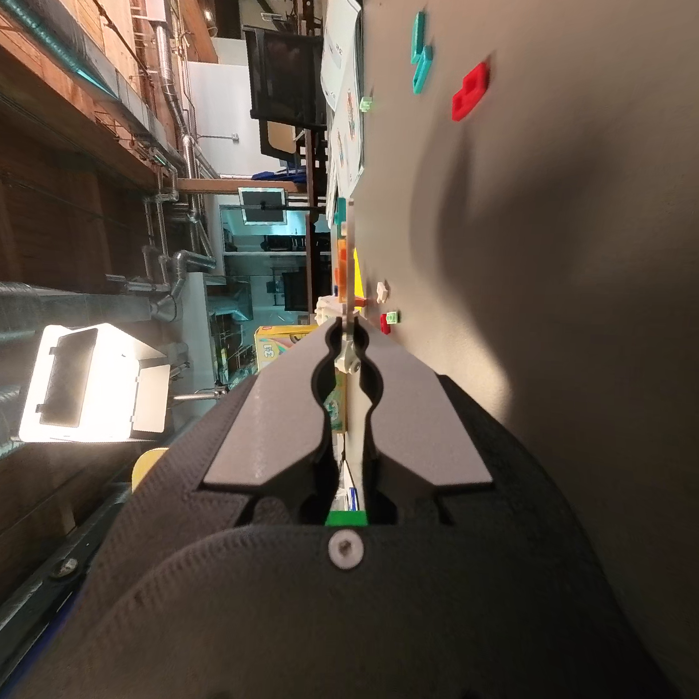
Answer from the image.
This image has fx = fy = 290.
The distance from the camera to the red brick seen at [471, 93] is 9.7 centimeters.
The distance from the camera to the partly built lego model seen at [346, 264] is 12.4 centimeters.
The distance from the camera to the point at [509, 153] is 8.7 centimeters.
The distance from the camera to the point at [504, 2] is 8.6 centimeters.
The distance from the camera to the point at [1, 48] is 219.8 centimeters.
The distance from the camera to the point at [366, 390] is 11.0 centimeters.
